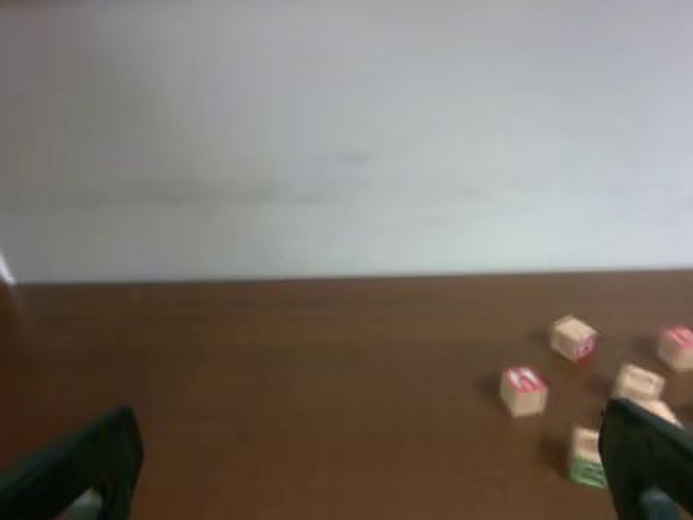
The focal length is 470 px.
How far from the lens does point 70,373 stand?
53.0cm

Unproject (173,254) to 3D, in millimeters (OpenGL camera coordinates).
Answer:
(-245, 7, -683)

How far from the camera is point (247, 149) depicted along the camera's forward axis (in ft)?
1.973

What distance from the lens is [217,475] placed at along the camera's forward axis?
1.315 ft

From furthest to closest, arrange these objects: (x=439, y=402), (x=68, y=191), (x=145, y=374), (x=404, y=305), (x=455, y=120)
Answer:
(x=68, y=191) → (x=404, y=305) → (x=455, y=120) → (x=145, y=374) → (x=439, y=402)

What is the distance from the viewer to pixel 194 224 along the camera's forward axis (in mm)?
656

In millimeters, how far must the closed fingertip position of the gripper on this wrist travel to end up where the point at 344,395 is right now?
392

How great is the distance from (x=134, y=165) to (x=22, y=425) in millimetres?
324

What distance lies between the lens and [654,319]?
1.783ft

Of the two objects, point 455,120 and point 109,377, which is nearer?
point 109,377

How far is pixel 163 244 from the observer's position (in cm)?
67.4

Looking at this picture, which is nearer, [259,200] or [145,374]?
[145,374]

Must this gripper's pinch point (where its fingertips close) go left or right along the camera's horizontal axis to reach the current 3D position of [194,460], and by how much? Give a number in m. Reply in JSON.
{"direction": "left", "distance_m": 0.137}

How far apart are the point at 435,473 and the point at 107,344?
1.352 feet

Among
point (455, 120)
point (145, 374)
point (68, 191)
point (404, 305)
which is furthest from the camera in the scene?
point (68, 191)

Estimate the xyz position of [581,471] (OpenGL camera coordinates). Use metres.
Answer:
(0.186, -0.168, -0.358)

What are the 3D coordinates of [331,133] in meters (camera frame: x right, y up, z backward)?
(-0.018, 0.157, -0.585)

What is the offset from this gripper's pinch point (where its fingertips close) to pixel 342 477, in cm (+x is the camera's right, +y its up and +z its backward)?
(-0.7, -14.7, -29.5)

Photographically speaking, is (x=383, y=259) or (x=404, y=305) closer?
(x=404, y=305)

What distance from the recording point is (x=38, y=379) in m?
0.524

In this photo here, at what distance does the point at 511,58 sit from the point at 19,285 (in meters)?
0.745

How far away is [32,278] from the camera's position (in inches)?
28.09

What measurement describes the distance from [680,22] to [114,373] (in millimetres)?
738

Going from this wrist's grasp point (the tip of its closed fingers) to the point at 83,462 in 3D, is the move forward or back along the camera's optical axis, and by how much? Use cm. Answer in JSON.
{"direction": "back", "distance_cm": 1.7}

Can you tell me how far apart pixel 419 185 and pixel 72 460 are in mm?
567

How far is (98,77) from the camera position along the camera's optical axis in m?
0.570

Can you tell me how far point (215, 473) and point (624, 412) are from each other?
15.27 inches
